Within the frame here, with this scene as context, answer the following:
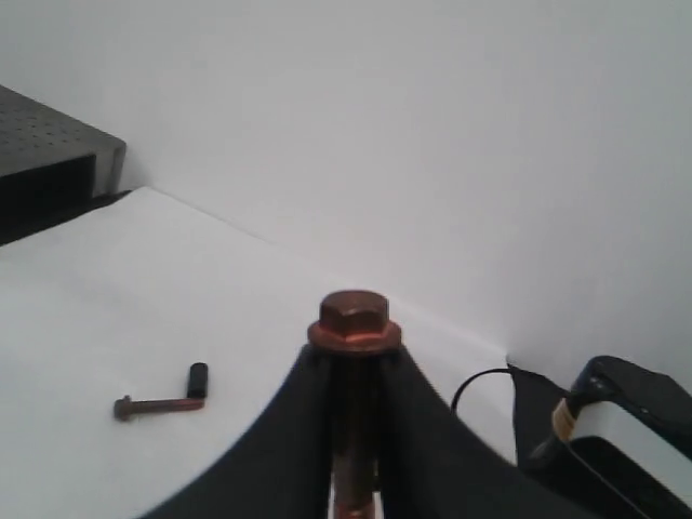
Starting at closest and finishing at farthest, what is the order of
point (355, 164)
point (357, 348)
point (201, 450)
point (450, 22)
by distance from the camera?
point (357, 348), point (201, 450), point (450, 22), point (355, 164)

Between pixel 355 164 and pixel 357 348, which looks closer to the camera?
pixel 357 348

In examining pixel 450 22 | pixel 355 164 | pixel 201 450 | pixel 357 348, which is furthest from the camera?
pixel 355 164

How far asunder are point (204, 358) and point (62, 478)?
0.18 m

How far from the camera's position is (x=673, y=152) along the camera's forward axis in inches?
25.08

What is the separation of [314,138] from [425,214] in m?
0.19

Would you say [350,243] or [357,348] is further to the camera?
[350,243]

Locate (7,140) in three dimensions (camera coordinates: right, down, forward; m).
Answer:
(-0.447, -0.127, 0.710)

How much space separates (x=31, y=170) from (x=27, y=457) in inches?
15.82

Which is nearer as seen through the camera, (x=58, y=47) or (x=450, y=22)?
(x=450, y=22)

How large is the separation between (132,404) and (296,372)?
0.41 m

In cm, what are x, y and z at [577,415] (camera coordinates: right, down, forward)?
(11.0, 8.6, 25.7)

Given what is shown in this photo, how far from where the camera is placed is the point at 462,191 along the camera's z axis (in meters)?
0.71

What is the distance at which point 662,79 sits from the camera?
2.012ft

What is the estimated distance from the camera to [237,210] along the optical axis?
0.81 m

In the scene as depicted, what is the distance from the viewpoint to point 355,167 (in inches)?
29.04

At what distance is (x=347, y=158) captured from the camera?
0.74 meters

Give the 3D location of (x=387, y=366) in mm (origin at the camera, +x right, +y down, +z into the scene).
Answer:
(8, 25, 103)

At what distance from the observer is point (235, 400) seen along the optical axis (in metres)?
0.51

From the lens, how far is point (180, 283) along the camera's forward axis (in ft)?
2.14

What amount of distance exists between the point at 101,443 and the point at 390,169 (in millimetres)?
470

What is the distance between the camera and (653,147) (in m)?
0.64

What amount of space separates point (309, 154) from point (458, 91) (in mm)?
217
